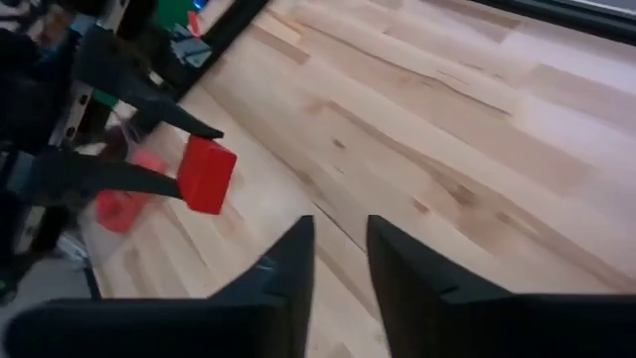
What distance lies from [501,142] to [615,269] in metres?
0.156

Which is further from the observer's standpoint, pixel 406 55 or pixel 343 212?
pixel 406 55

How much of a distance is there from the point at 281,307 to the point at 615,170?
1.285 feet

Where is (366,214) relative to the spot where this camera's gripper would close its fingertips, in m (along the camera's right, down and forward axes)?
(0.050, 0.027, 0.290)

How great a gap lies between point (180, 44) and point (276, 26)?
19.7 cm

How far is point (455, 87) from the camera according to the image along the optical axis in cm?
41.3

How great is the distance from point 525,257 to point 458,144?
0.141 metres

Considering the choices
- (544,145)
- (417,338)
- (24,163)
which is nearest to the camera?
(417,338)

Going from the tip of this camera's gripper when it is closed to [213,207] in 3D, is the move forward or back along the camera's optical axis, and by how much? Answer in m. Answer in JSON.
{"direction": "forward", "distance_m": 0.039}

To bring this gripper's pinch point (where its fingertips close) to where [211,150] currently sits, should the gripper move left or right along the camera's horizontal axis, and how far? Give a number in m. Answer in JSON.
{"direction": "left", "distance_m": 0.058}

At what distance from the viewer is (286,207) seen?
45.2cm

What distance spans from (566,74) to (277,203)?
385 mm

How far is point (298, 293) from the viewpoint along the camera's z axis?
0.062m

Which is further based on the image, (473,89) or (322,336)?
(473,89)

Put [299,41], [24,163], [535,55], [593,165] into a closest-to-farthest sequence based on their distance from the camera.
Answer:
[24,163] → [593,165] → [535,55] → [299,41]

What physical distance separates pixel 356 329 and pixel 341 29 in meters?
0.455

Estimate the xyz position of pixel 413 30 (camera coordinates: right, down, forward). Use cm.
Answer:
(14.3, -21.7, 47.6)

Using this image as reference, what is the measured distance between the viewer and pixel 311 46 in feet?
1.825

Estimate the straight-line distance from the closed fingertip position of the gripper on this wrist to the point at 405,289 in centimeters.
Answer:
3.8

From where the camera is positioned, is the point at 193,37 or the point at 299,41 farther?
the point at 193,37

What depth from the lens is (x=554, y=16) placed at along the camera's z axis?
1.262 ft

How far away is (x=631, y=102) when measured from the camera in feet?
1.062

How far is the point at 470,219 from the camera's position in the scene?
13.68 inches

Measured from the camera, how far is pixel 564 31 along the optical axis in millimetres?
380

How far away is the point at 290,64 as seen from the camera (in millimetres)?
562

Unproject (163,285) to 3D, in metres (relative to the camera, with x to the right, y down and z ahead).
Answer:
(-0.235, 0.167, 0.491)

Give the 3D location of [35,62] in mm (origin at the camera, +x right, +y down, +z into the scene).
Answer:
(-144, -59, 163)
